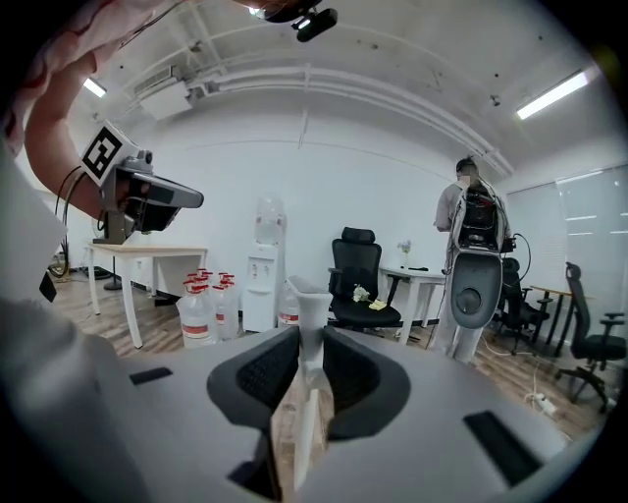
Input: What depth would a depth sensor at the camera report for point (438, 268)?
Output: I'd say 1.64 metres.
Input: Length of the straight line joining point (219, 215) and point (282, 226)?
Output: Straight line: 0.78 metres.
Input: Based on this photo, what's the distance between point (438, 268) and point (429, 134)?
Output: approx 2.15 metres
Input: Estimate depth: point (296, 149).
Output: Roughly 1.53 metres from the viewpoint.
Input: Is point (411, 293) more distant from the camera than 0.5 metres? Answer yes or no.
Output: yes
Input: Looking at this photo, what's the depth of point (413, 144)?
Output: 1.62 metres or so.
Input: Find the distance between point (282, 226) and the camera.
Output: I'd estimate 1.43 metres.
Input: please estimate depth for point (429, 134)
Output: 1.64 metres from the camera.
